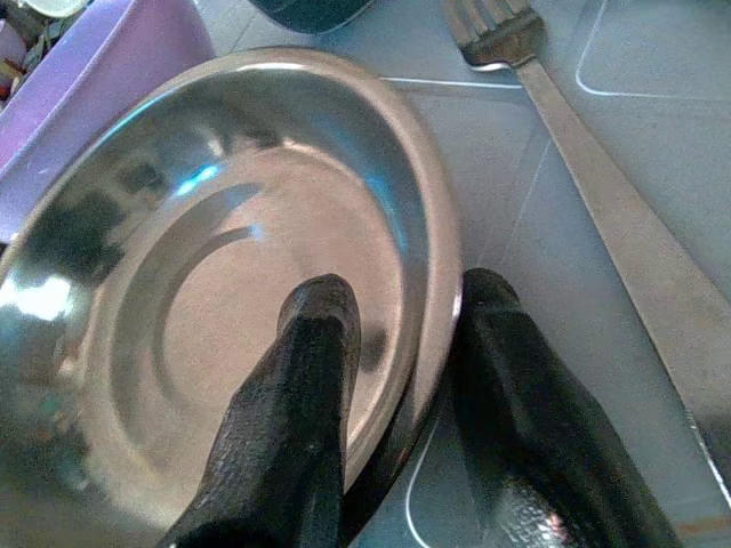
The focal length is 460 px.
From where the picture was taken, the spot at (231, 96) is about 0.14 meters away.
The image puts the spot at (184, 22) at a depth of 0.17 meters.
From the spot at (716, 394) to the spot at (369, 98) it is 0.09 meters.
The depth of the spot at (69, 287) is 0.16 meters.
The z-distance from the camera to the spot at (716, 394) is 0.07 meters.
